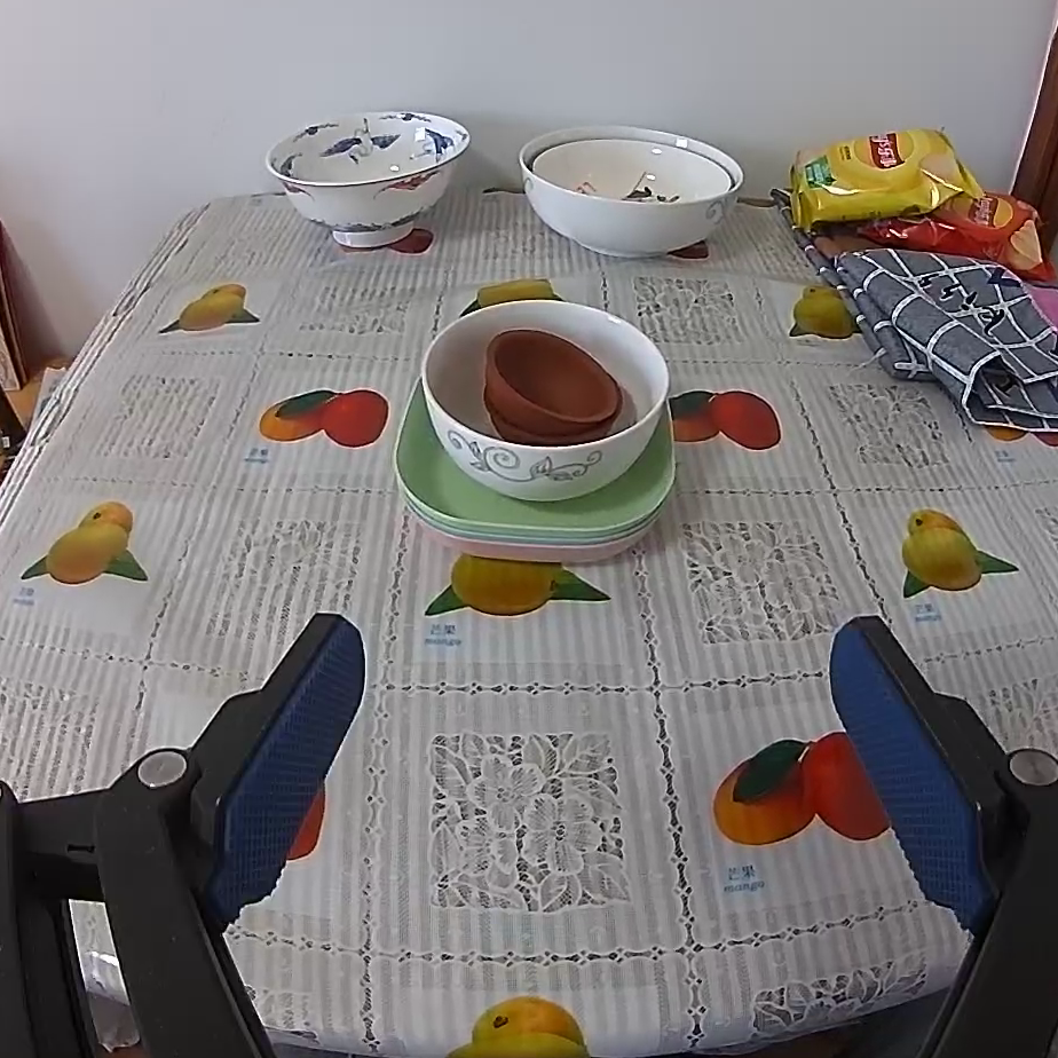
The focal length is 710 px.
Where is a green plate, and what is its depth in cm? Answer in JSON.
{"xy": [447, 497], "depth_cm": 33.4}
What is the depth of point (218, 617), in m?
0.306
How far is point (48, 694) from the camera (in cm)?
25.4
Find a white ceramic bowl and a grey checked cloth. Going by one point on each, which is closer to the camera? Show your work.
White ceramic bowl: pixel (516, 471), depth ≈ 31.6 cm
Grey checked cloth: pixel (1044, 337), depth ≈ 50.1 cm
Compare the depths: 31.6 < 50.1
Answer: white ceramic bowl
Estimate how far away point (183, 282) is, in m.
0.523
